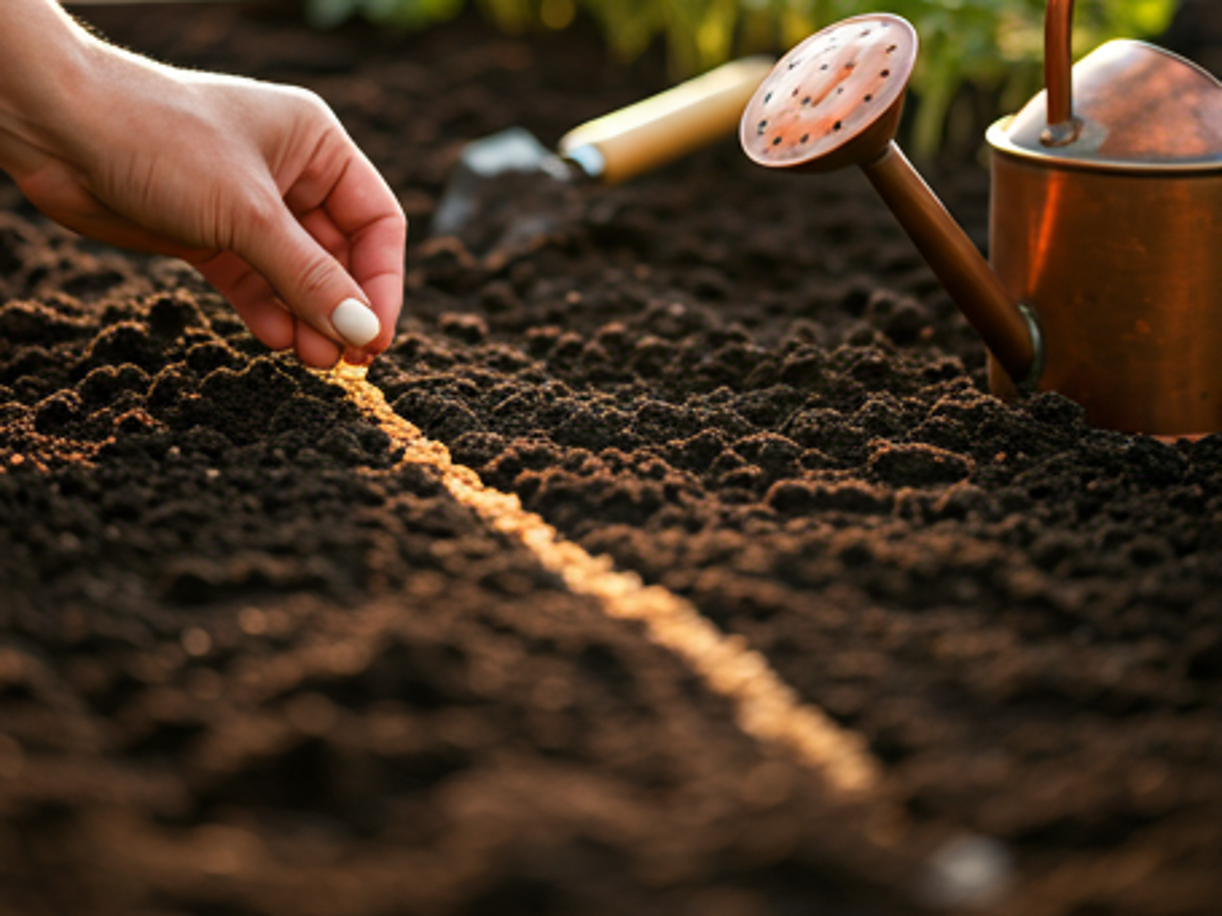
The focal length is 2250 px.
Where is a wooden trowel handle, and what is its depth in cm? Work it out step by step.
Location: (667, 122)
Edges: (570, 159), (772, 68)
Size in pixels = √((772 - 570)² + (159 - 68)²) = 222 px
Actual size ≈ 11.3 cm
Distance = focal length × actual size / size in pixels = 2250 × 11.3 / 222 = 114.5 cm
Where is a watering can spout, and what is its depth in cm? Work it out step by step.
Location: (860, 132)
Edges: (799, 47), (1035, 380)
Size in pixels = √((1035 - 799)² + (380 - 47)²) = 408 px
Actual size ≈ 15.2 cm
Distance = focal length × actual size / size in pixels = 2250 × 15.2 / 408 = 83.8 cm
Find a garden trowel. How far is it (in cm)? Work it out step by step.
Location: (586, 157)
Edges: (431, 224), (772, 65)
Size in pixels = √((772 - 431)² + (224 - 65)²) = 376 px
Actual size ≈ 19.3 cm
Distance = focal length × actual size / size in pixels = 2250 × 19.3 / 376 = 115.5 cm
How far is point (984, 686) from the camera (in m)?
0.724
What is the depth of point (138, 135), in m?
0.877
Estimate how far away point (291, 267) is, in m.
0.879
